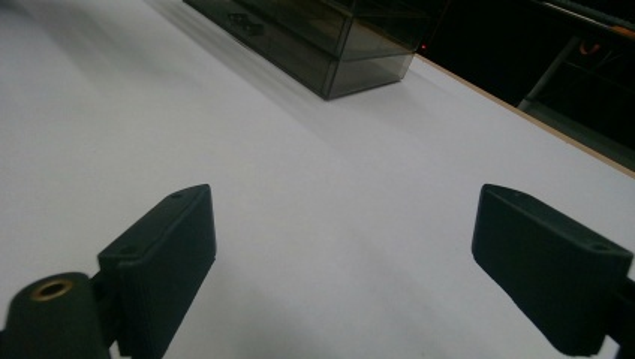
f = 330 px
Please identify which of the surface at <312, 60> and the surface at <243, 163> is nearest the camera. The surface at <243, 163>
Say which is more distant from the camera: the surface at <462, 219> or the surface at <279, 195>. The surface at <462, 219>
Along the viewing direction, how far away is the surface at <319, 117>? Roughly 0.256 meters
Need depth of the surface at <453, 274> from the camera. Roughly 0.169 meters
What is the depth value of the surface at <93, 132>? Roughly 0.174 meters
